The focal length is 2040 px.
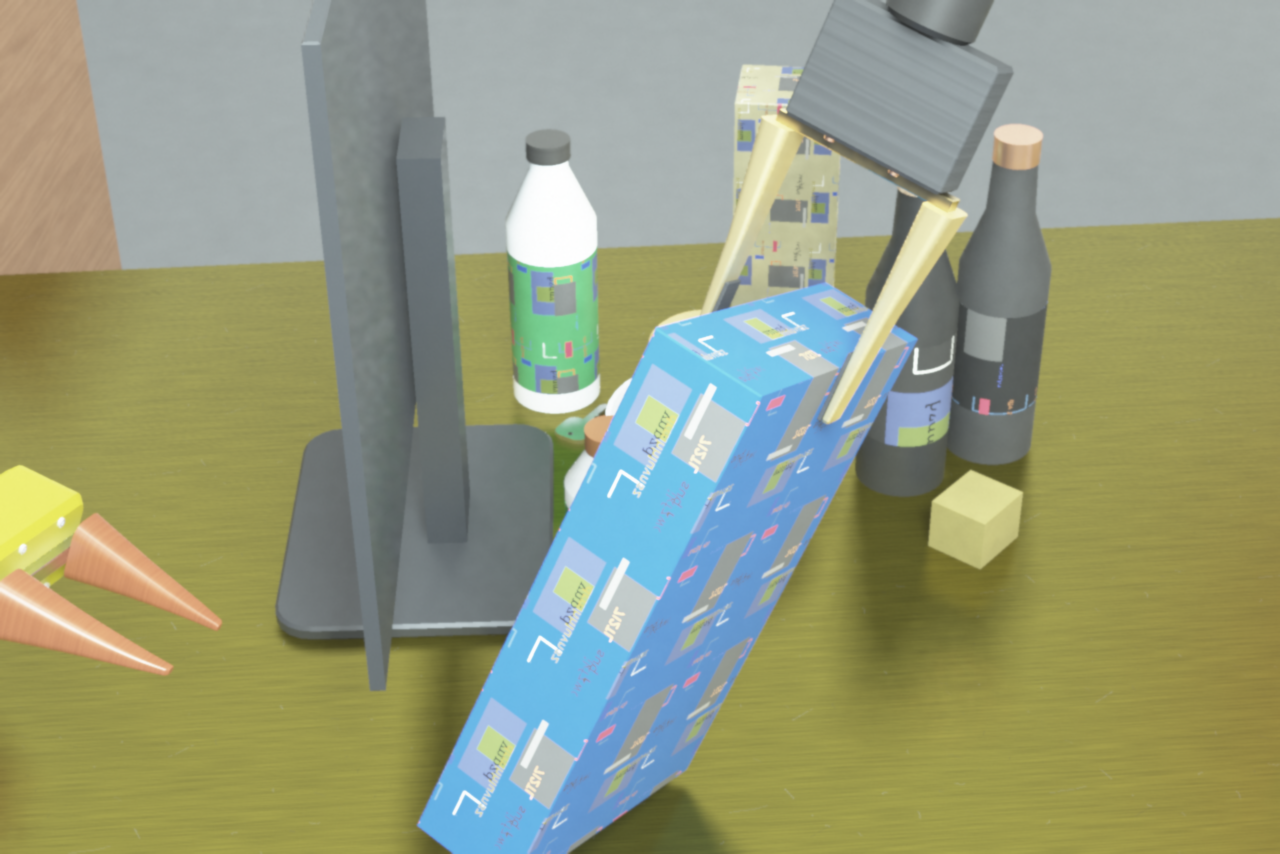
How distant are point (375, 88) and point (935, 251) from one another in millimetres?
323

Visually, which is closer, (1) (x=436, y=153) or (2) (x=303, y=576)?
(1) (x=436, y=153)

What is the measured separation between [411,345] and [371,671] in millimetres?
271

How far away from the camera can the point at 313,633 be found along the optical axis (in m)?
1.23

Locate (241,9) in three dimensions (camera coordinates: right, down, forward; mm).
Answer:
(-780, -818, 3992)

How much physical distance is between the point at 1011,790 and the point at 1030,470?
1.028 ft

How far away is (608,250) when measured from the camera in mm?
1639

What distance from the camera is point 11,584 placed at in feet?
3.19

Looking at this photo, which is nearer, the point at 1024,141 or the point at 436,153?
the point at 436,153

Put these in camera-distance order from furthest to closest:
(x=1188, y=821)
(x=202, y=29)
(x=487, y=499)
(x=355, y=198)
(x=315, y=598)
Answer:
1. (x=202, y=29)
2. (x=487, y=499)
3. (x=315, y=598)
4. (x=1188, y=821)
5. (x=355, y=198)

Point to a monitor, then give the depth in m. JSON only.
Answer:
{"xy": [397, 369], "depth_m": 1.138}

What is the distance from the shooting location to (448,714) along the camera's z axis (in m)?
1.18

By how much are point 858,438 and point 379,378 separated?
0.25m

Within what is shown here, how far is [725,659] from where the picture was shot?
1060mm

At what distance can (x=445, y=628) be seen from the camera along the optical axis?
4.035 ft

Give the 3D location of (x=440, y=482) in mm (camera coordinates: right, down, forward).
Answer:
(-124, 35, 1271)

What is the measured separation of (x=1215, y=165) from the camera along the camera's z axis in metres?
3.39

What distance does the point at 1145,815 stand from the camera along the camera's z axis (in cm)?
110.4
